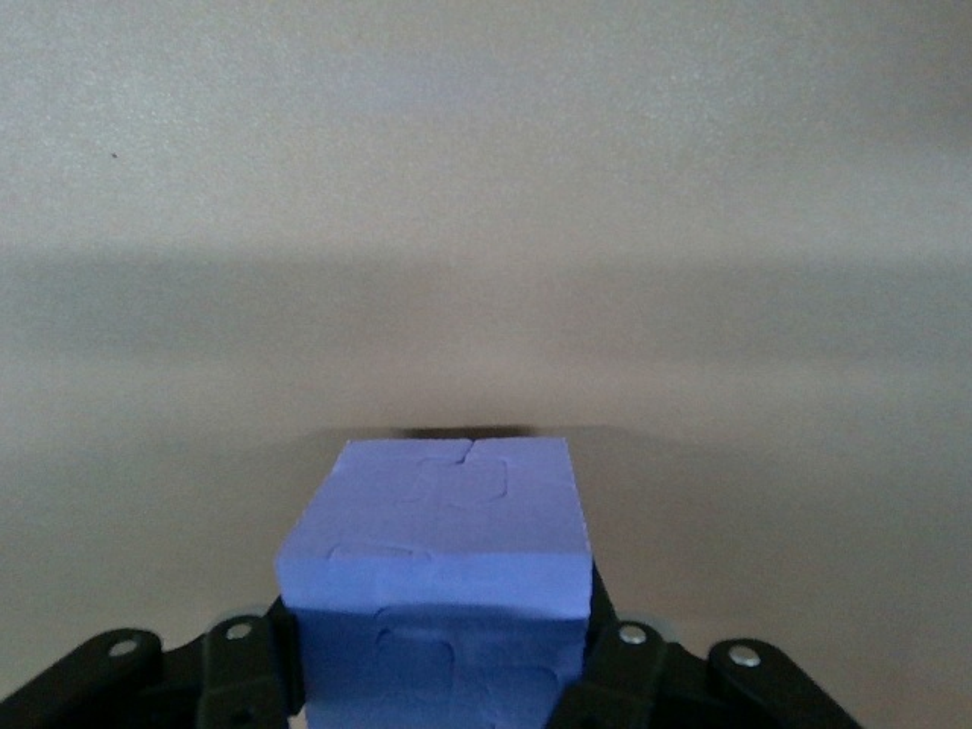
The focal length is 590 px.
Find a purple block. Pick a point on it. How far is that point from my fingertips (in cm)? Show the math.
Where the fingertips would meet: at (453, 593), depth ≈ 16.4 cm
Purple block: at (433, 568), depth ≈ 11.2 cm
Forward = object depth - fingertip depth = 11.2 - 16.4 = -5.2 cm
Right of the fingertips ≈ -0.1 cm
Down from the fingertips ≈ -2.5 cm
Total distance = sqrt(forward^2 + right^2 + down^2) = sqrt((-5.2)^2 + (-0.1)^2 + (-2.5)^2) = 5.8 cm
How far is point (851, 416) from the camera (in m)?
0.184
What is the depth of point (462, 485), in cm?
13.8
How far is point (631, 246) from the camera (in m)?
0.170
